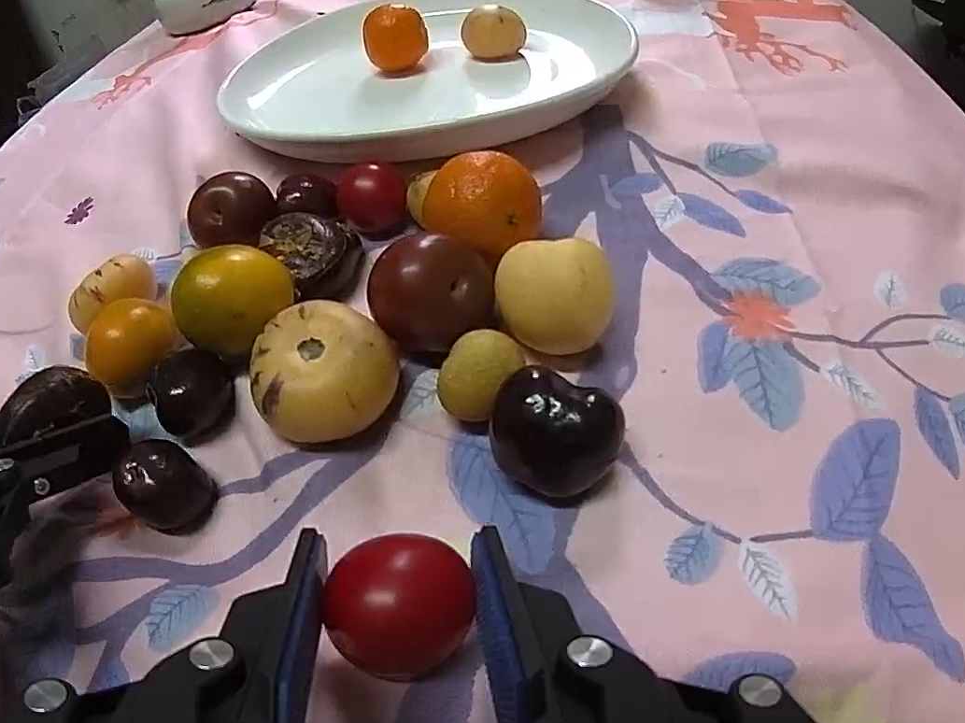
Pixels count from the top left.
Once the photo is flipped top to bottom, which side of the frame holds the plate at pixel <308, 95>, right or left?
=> Left.
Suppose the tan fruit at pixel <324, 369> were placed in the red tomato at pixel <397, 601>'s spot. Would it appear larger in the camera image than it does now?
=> Yes.
